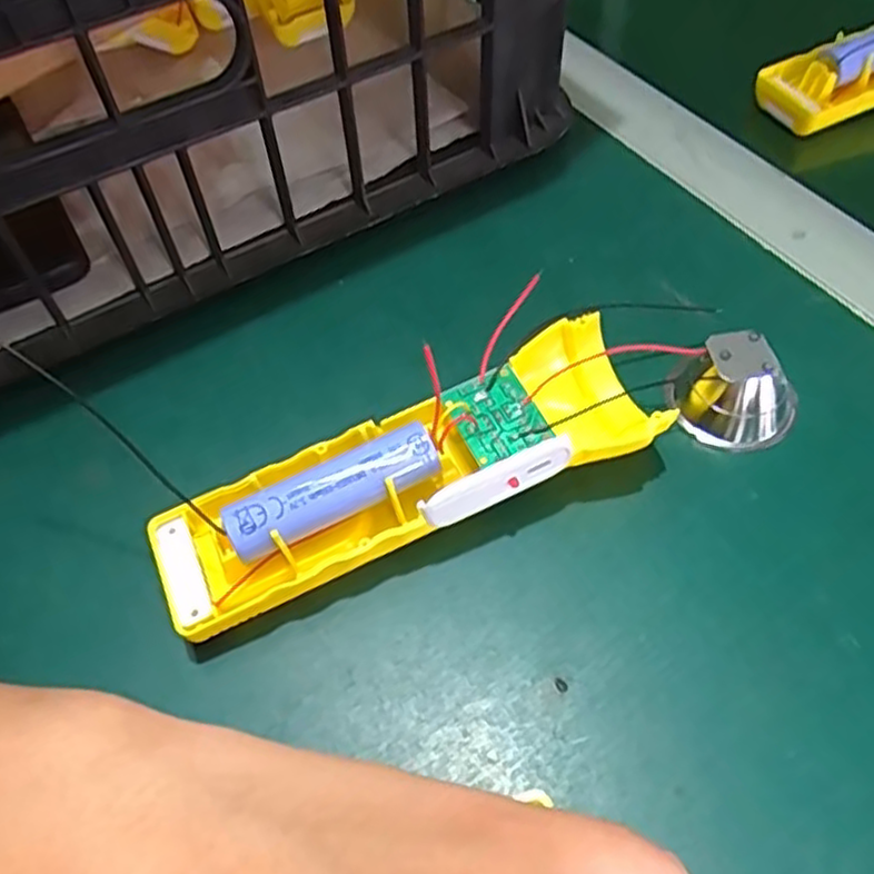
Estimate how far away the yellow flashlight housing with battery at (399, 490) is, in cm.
24.7
